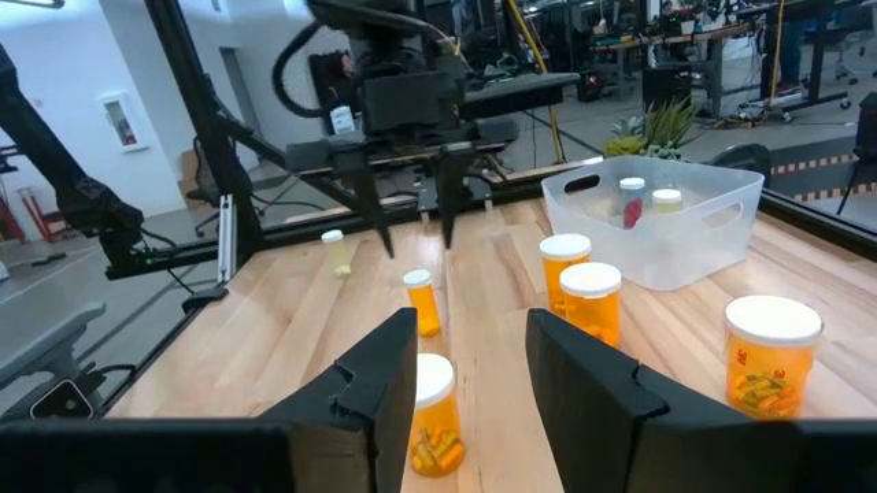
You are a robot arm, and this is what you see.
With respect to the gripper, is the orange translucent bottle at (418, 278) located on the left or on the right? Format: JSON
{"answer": "left"}
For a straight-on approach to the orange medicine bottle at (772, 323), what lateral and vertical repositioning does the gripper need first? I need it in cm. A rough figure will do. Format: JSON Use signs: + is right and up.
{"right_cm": 18, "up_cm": -7}
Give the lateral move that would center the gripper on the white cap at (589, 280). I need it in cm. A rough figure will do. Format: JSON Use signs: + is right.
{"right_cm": 11}
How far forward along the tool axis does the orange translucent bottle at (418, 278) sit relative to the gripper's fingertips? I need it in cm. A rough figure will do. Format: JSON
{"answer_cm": 28}
